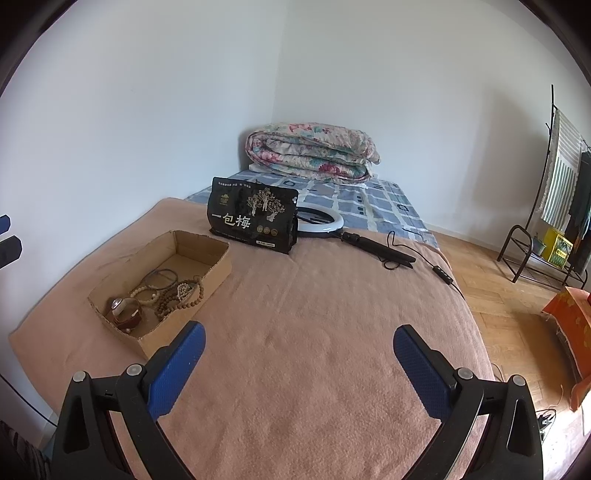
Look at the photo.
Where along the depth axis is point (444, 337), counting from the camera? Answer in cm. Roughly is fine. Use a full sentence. Looking through the camera, point (444, 337) is about 35 cm away.
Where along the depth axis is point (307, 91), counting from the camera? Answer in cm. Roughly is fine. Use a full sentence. Looking through the camera, point (307, 91) is about 136 cm away.
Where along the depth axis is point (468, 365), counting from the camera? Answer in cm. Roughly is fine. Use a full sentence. Looking through the camera, point (468, 365) is about 29 cm away.
